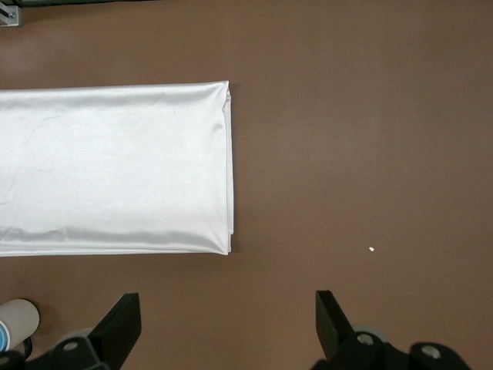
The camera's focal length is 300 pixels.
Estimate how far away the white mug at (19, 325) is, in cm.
58.0
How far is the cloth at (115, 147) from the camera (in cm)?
62.0
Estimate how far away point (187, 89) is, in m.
0.600
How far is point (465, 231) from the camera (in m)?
0.589
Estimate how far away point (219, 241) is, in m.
0.604
